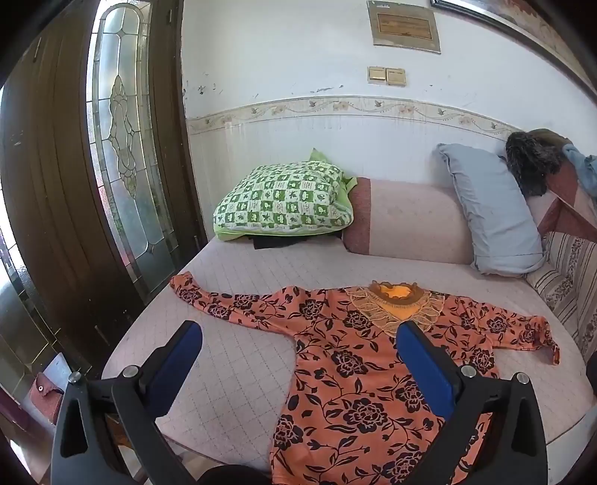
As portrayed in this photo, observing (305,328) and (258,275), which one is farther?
(258,275)

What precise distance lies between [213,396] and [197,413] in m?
0.047

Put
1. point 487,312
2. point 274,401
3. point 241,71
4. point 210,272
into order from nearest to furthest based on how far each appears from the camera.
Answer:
point 274,401, point 487,312, point 210,272, point 241,71

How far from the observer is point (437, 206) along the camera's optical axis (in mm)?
672

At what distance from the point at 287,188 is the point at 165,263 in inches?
30.83

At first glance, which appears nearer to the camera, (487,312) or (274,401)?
(274,401)

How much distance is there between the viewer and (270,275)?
25.55 inches

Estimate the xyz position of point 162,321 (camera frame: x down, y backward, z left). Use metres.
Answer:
(0.167, -0.497, 0.348)

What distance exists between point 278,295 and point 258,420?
313mm

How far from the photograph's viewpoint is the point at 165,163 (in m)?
0.929

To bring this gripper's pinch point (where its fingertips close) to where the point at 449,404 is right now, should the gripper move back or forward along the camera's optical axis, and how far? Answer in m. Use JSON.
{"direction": "back", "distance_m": 0.076}

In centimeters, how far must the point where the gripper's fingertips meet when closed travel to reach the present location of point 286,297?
42.4

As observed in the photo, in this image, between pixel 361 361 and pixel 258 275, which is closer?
pixel 361 361

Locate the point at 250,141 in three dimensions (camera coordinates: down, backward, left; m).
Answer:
(-0.566, -1.023, 0.235)

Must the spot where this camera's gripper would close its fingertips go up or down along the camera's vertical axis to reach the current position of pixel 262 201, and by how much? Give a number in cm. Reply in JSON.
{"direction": "up", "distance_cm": 20.3}

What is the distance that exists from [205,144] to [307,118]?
1.967 feet

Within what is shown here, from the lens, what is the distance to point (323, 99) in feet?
2.698

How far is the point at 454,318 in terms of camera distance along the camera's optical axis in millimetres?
439

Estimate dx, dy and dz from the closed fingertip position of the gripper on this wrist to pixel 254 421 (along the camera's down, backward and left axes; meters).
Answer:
(0.234, -0.165, 0.070)

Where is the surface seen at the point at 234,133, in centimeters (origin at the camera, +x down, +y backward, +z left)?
(-62.4, -102.2, 32.2)

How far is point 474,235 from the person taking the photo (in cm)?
60.7

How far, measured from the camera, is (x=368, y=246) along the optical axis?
0.756 metres

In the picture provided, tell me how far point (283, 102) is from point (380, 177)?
56.0cm

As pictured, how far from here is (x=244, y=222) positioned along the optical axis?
725 mm

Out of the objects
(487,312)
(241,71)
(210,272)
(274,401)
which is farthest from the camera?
(241,71)

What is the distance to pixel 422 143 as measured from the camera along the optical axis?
778mm

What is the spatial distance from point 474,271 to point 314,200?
1.947ft
